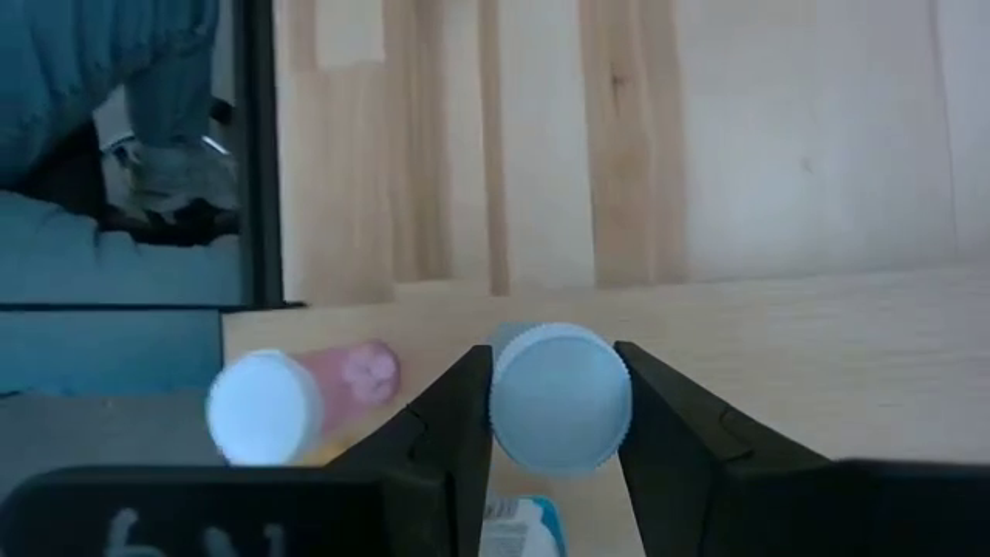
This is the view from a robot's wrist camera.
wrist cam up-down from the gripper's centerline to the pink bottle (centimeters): down: 1
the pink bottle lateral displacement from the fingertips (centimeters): left: 6
